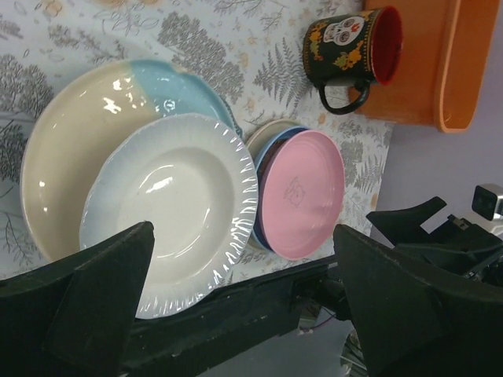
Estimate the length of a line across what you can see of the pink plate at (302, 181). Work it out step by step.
Physical span: about 19.6 cm
Opposite edges: (291, 259), (311, 130)
Span in pixels = sqrt((311 - 291)^2 + (259 - 130)^2) = 131 px
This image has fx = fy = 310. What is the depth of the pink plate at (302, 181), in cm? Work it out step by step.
Distance = focal length * physical span / span in pixels = 310 * 19.6 / 131 = 46.4 cm
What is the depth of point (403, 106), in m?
0.522
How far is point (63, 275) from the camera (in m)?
0.081
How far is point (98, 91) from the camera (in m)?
0.229
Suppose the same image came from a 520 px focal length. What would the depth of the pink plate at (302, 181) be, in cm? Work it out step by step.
Distance = focal length * physical span / span in pixels = 520 * 19.6 / 131 = 77.8 cm
